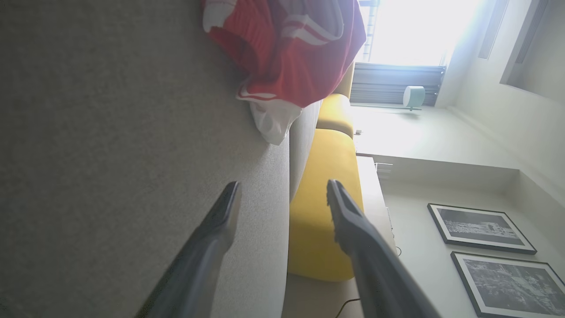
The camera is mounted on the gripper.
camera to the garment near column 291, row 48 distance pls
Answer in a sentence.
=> Along the camera's viewing axis, the garment near column 291, row 48 is 0.16 meters out.
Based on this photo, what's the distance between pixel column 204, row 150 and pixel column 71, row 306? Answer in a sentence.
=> Between pixel column 204, row 150 and pixel column 71, row 306, the distance is 0.11 meters.
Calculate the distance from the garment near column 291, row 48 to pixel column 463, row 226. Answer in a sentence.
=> The direct distance between the garment near column 291, row 48 and pixel column 463, row 226 works out to 2.05 meters.
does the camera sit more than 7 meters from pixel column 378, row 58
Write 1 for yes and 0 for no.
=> 0
